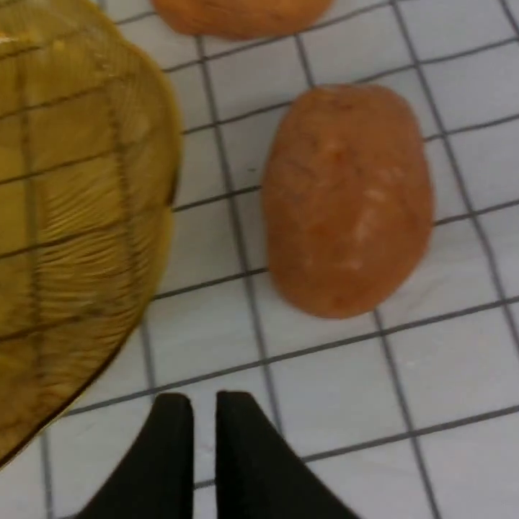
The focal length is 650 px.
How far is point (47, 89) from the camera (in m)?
0.336
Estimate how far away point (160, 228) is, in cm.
26.0
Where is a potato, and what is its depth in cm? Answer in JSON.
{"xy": [347, 188], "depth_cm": 22.9}
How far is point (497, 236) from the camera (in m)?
0.270
